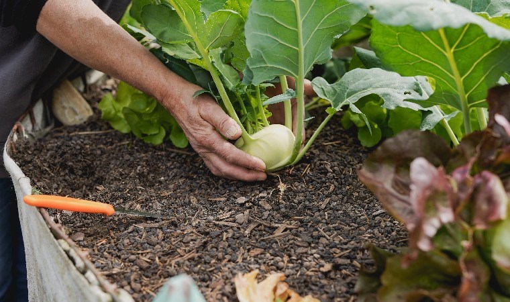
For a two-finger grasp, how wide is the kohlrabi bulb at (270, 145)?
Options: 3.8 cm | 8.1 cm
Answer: 8.1 cm
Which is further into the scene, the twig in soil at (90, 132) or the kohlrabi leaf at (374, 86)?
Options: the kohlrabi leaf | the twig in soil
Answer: the twig in soil
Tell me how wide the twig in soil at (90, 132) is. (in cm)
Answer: 0.5 cm
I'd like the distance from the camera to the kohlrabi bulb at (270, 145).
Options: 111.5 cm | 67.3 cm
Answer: 111.5 cm
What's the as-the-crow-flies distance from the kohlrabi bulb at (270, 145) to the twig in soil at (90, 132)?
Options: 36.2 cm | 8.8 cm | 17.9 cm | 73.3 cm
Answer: 36.2 cm
